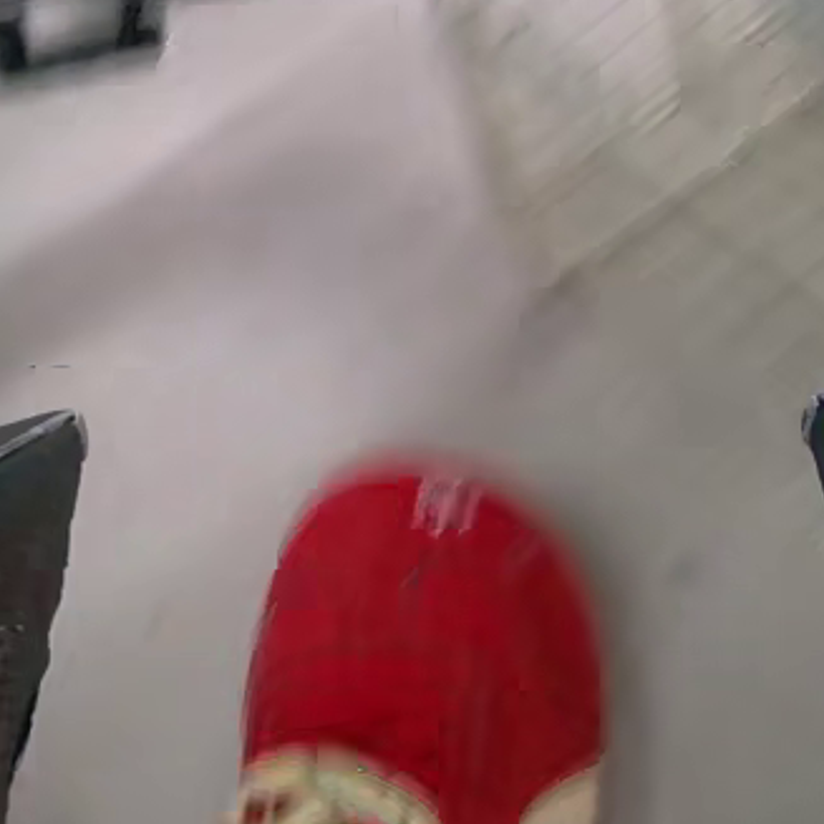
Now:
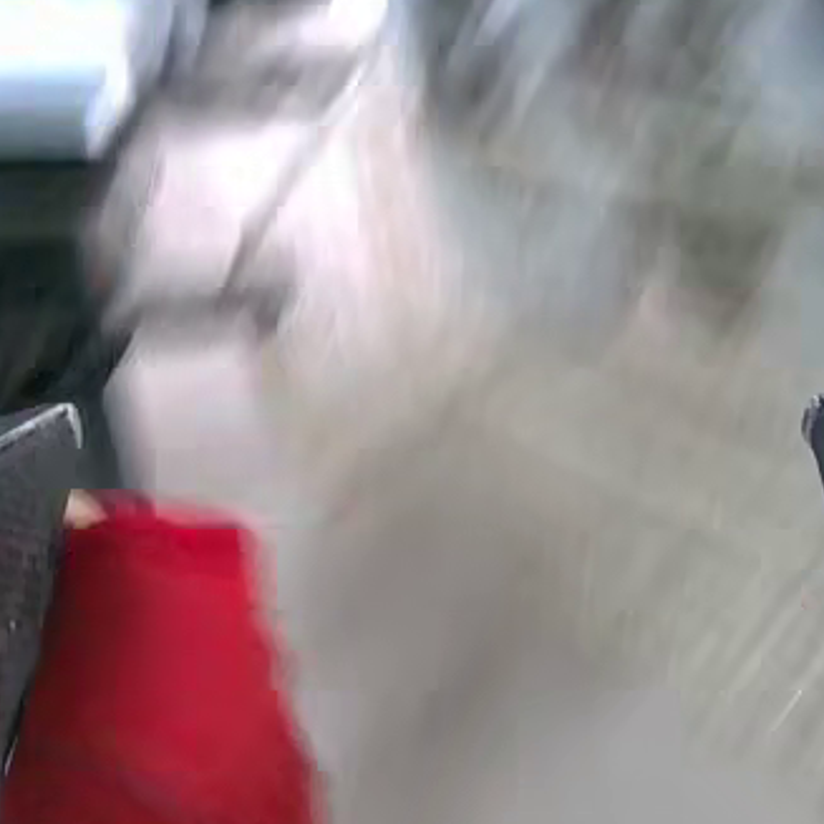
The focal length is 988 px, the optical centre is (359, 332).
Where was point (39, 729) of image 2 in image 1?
on the gripper
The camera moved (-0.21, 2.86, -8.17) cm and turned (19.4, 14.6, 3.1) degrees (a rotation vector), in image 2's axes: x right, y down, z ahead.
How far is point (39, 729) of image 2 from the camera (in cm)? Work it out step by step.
In image 1: it moves with the camera, so can't triangulate
Depth by eye ~ 8.5 cm
